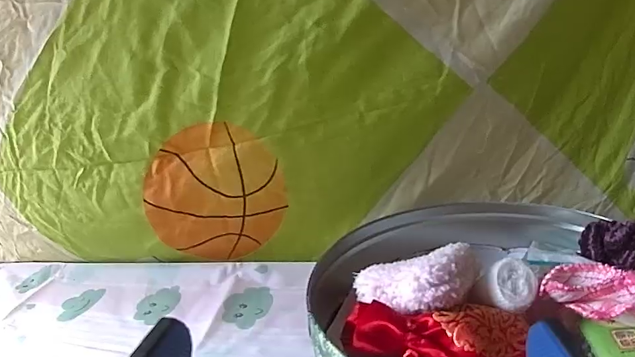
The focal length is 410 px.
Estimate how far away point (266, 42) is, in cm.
31.1
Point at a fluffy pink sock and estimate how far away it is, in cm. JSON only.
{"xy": [419, 279], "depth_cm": 21.3}
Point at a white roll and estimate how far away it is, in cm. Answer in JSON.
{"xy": [512, 283], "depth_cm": 21.6}
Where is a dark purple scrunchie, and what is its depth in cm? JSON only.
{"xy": [615, 240], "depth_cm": 22.7}
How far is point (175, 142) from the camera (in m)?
0.338
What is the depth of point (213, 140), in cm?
33.9
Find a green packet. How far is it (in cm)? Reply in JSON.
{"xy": [624, 343], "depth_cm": 19.8}
